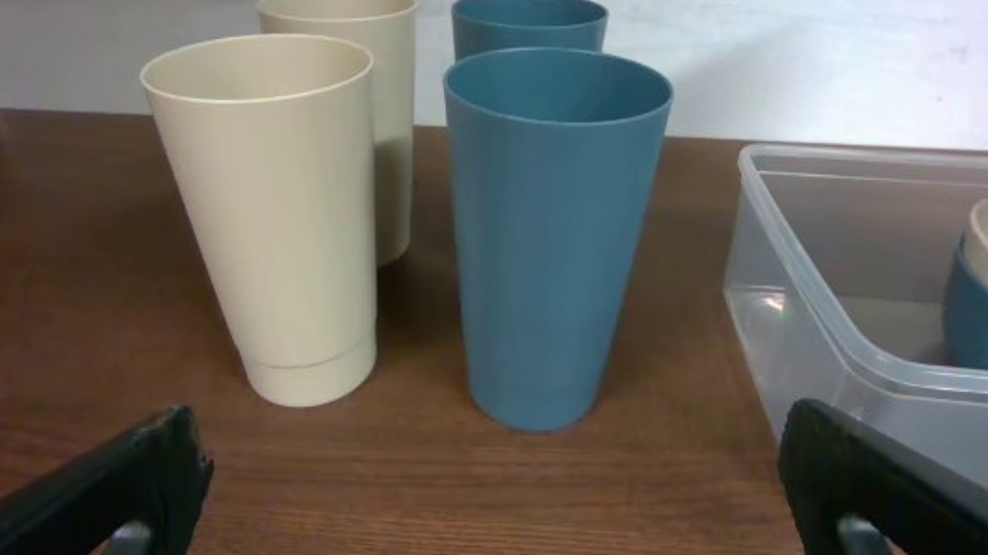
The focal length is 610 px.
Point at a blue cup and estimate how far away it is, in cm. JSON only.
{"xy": [558, 242], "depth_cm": 22.8}
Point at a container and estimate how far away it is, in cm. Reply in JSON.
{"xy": [851, 214], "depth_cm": 36.4}
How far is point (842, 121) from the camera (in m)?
0.607
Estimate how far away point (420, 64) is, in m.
0.598
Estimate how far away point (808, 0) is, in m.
0.549
